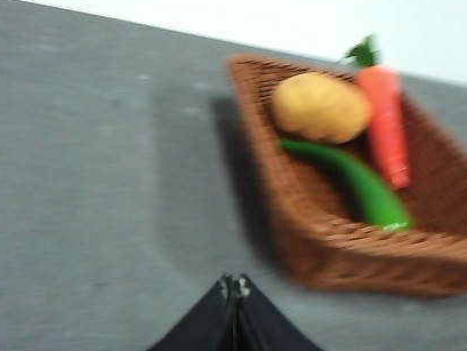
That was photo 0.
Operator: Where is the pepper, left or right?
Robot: Right
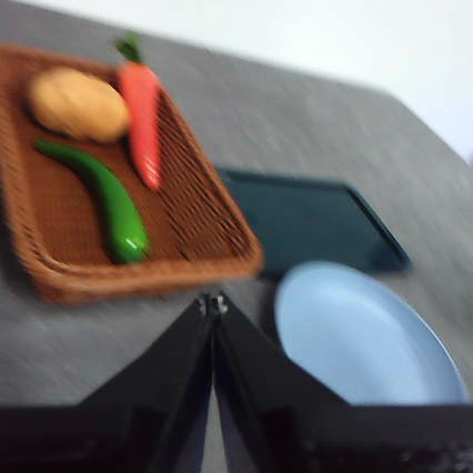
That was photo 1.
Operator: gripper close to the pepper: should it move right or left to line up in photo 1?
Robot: Left
